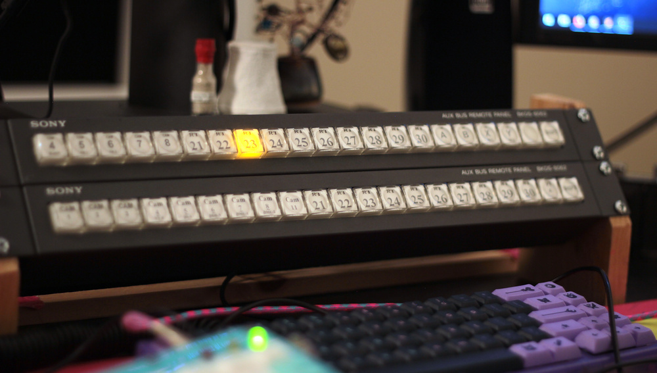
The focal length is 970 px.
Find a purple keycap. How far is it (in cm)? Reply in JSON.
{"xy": [558, 314], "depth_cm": 68.1}
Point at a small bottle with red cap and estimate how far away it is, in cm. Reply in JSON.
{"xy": [204, 79], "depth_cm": 85.2}
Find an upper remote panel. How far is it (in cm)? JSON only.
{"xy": [289, 145], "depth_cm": 71.2}
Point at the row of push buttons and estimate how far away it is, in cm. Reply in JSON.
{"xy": [305, 205], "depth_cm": 70.2}
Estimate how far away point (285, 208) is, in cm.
69.5
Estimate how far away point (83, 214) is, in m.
0.645
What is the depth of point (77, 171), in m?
0.656
